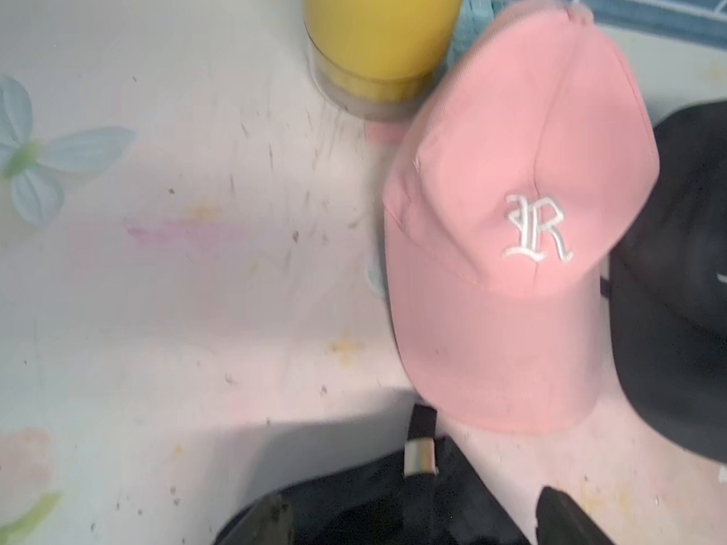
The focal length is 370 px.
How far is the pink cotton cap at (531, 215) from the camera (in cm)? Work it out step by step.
True size ≈ 15.1 cm
Edge pixels: (388, 178), (618, 239)
Size in pixels = √((618 − 388)² + (239 − 178)²) = 238 px
Distance from the camera = focal length × true size / size in pixels = 370 × 15.1 / 238 = 23.5 cm
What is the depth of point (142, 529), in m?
0.21
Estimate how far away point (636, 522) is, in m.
0.26
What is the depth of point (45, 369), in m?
0.22
